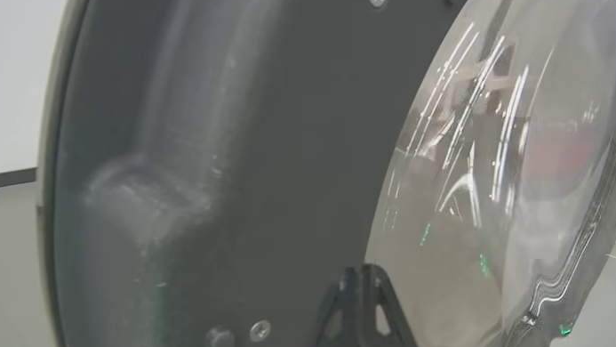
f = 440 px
How far away does the spot at pixel [9, 85] sit from the point where this was shot? 1076 millimeters
In this picture, how far from the camera is the spot at pixel [1, 106]? 1092 millimeters
Who's farther from the camera here, the spot at pixel [397, 86] or the spot at pixel [12, 26]? the spot at pixel [12, 26]
Looking at this photo, what's the depth of the spot at pixel [30, 20]? 1027 millimeters
